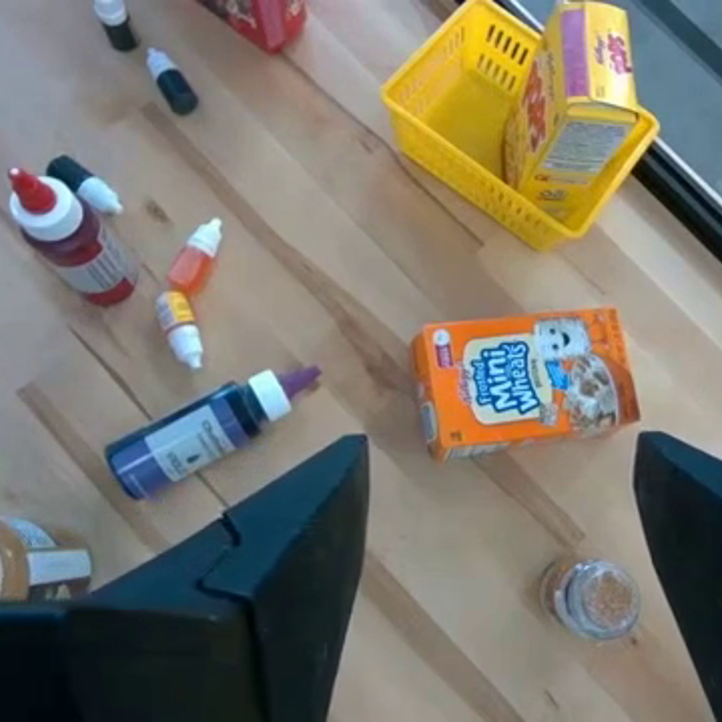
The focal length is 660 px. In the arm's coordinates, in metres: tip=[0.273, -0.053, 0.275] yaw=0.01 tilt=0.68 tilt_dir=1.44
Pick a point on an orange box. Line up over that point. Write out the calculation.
Orange box: pixel (524, 382)
Going straight down, the gripper lands at: (418, 534)
Offset right in the picture ≈ 0.057 m
Offset up in the picture ≈ 0.084 m
Picture right, in the arm's axes = (cos(yaw), sin(yaw)) = (cos(0.01), sin(0.01)) = (1.000, 0.010)
Picture up, in the arm's axes = (-sin(yaw), cos(yaw)) = (-0.010, 1.000)
Move = offset right × picture right + offset up × picture up = 0.057 × (1.000, 0.010) + 0.084 × (-0.010, 1.000) = (0.056, 0.085) m
Target = tip + move = (0.273, -0.053) + (0.056, 0.085) = (0.329, 0.032) m
Length of the move = √(0.056² + 0.085²) = 0.102 m
Lined up before the move (within 0.02 m)? 0.102 ≥ 0.02, so no
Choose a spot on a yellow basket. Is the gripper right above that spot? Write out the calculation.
Yellow basket: pixel (460, 101)
Going straight down, the gripper lands at: (418, 534)
Offset right in the picture ≈ 0.022 m
Offset up in the picture ≈ 0.300 m
Picture right, in the arm's axes = (cos(yaw), sin(yaw)) = (cos(0.01), sin(0.01)) = (1.000, 0.010)
Picture up, in the arm's axes = (-sin(yaw), cos(yaw)) = (-0.010, 1.000)
Move = offset right × picture right + offset up × picture up = 0.022 × (1.000, 0.010) + 0.300 × (-0.010, 1.000) = (0.019, 0.300) m
Target = tip + move = (0.273, -0.053) + (0.019, 0.300) = (0.292, 0.247) m
Length of the move = √(0.019² + 0.300²) = 0.301 m
Lined up (within 0.02 m)? 0.301 ≥ 0.02, so no
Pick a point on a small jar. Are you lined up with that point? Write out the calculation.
Small jar: pixel (592, 594)
Going straight down, the gripper lands at: (418, 534)
Offset right in the picture ≈ 0.087 m
Offset up in the picture ≈ -0.031 m
Picture right, in the arm's axes = (cos(yaw), sin(yaw)) = (cos(0.01), sin(0.01)) = (1.000, 0.010)
Picture up, in the arm's axes = (-sin(yaw), cos(yaw)) = (-0.010, 1.000)
Move = offset right × picture right + offset up × picture up = 0.087 × (1.000, 0.010) + (-0.031) × (-0.010, 1.000) = (0.087, -0.030) m
Target = tip + move = (0.273, -0.053) + (0.087, -0.030) = (0.360, -0.083) m
Length of the move = √(0.087² + (-0.030)²) = 0.092 m
Lined up (within 0.02 m)? 0.092 ≥ 0.02, so no
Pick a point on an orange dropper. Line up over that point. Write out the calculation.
Orange dropper: pixel (195, 255)
Going straight down, the gripper lands at: (418, 534)
Offset right in the picture ≈ -0.139 m
Offset up in the picture ≈ 0.159 m
Picture right, in the arm's axes = (cos(yaw), sin(yaw)) = (cos(0.01), sin(0.01)) = (1.000, 0.010)
Picture up, in the arm's axes = (-sin(yaw), cos(yaw)) = (-0.010, 1.000)
Move = offset right × picture right + offset up × picture up = -0.139 × (1.000, 0.010) + 0.159 × (-0.010, 1.000) = (-0.141, 0.158) m
Target = tip + move = (0.273, -0.053) + (-0.141, 0.158) = (0.132, 0.105) m
Length of the move = √((-0.141)² + 0.158²) = 0.212 m
Lined up before the move (within 0.02 m)? 0.212 ≥ 0.02, so no
